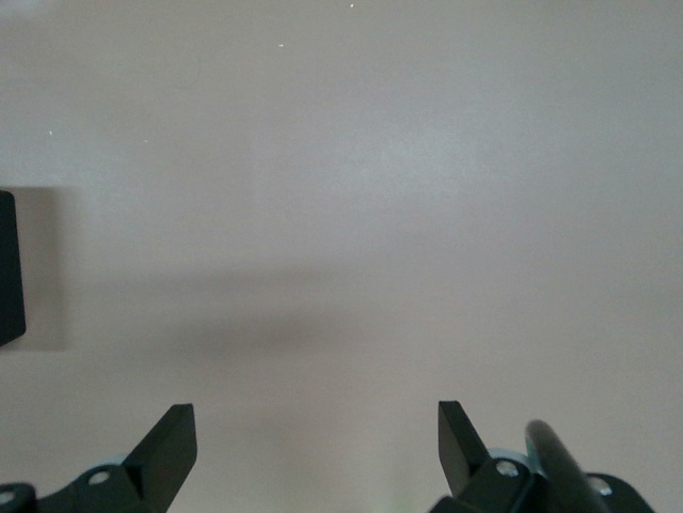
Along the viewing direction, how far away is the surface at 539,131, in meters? 0.600 m.
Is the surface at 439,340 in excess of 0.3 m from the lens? Yes.
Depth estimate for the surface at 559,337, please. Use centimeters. 63.8 cm.
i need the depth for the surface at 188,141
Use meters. 0.607 m.
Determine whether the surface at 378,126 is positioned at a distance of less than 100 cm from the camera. Yes.
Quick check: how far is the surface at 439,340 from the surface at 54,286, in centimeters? 60.3 cm.
